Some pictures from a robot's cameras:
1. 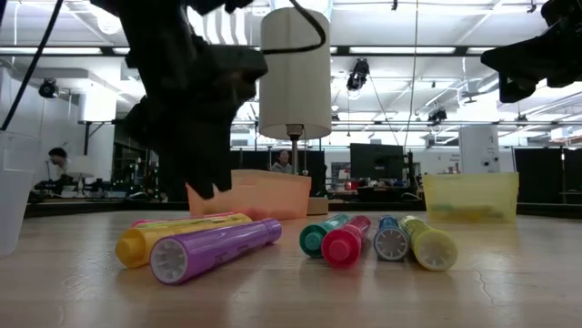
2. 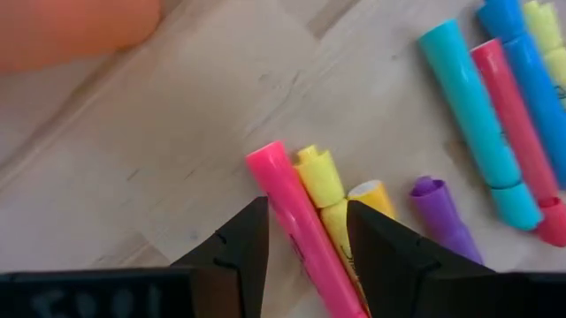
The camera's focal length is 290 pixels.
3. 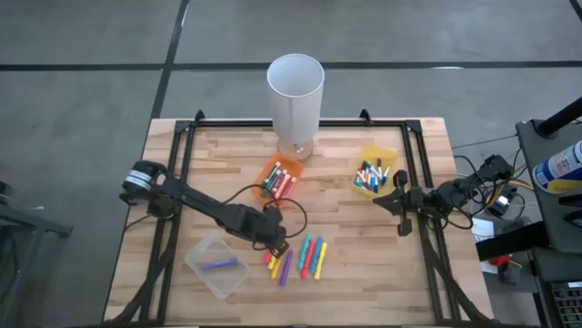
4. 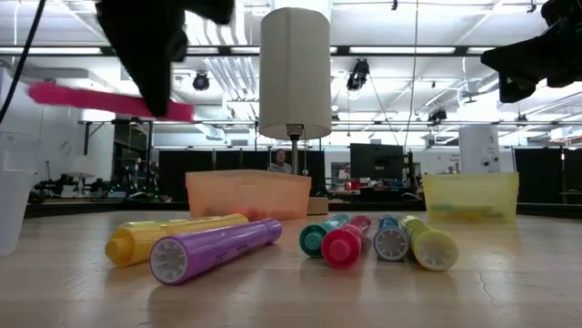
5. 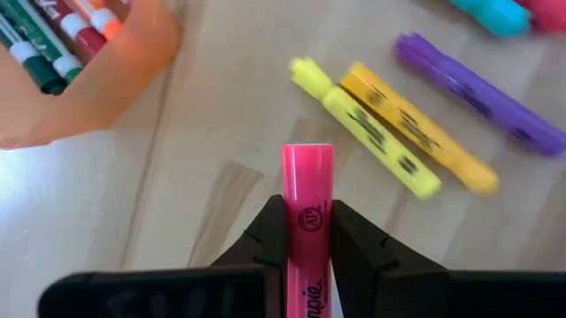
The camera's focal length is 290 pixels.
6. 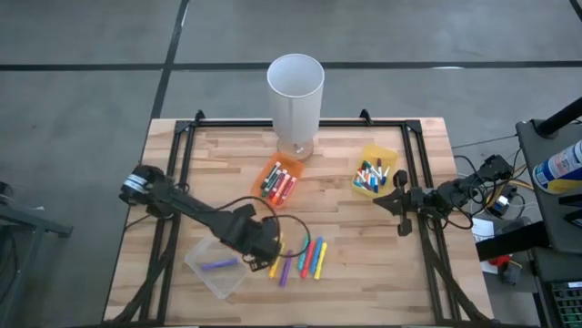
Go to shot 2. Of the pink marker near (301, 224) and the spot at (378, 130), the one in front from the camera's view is the pink marker near (301, 224).
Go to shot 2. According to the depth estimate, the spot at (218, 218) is 139 mm from the camera.
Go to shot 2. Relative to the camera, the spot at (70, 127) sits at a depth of 126 mm.
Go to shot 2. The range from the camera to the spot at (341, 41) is 148 mm.
